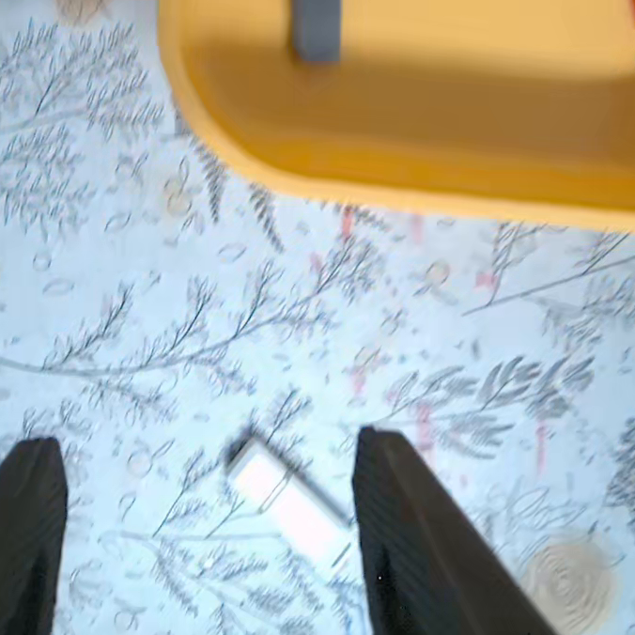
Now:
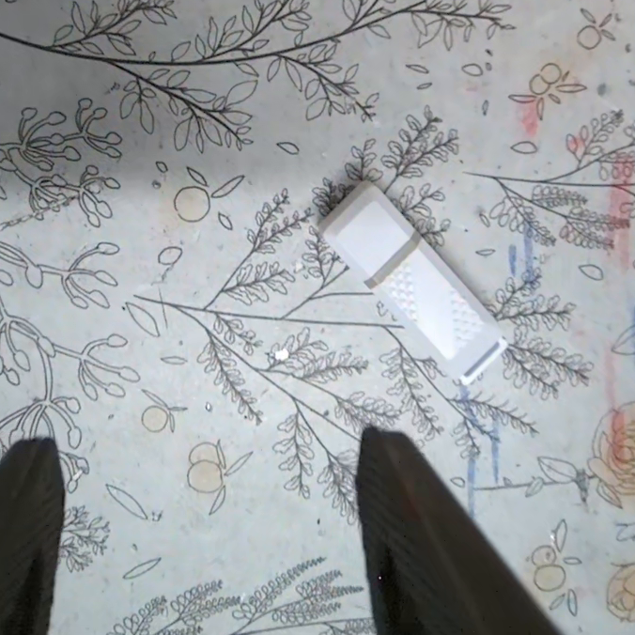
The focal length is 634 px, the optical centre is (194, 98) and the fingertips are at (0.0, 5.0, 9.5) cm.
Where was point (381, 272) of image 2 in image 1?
[269, 498]
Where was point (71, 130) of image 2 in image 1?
[58, 421]
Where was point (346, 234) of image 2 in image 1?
[243, 474]
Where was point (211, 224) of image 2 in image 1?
[154, 476]
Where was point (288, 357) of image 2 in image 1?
[213, 565]
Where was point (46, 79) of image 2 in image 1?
[40, 389]
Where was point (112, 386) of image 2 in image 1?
[92, 599]
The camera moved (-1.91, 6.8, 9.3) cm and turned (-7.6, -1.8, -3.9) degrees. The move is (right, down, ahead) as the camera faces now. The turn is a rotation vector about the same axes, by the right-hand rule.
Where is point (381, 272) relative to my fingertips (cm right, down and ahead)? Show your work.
Same point in image 1: (269, 498)
Lens distortion: small, but non-square pixels can throw off triangulation
Depth ≈ 15.0 cm
Right of the camera ≈ 4.4 cm
Down from the camera ≈ 3.8 cm
From the fingertips = (right, down, depth) - fingertips = (4.4, 3.8, 15.0) - (0.0, 5.0, 9.5) = (4.4, -1.2, 5.5) cm
Is that point where the fingertips would close? no
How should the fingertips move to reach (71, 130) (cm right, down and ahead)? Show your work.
Same point in image 1: (58, 421)
Lens distortion: small, but non-square pixels can throw off triangulation
Depth ≈ 15.2 cm
Right of the camera = (x - centre x) * depth / focal length = (71 - 194) * 15.2 / 634 = -2.9 cm
Down from the camera = (y - centre y) * depth / focal length = (130 - 98) * 15.2 / 634 = 0.8 cm
From the fingertips = (right, down, depth) - fingertips = (-2.9, 0.8, 15.2) - (0.0, 5.0, 9.5) = (-2.9, -4.2, 5.7) cm
Is that point where the fingertips would close? no
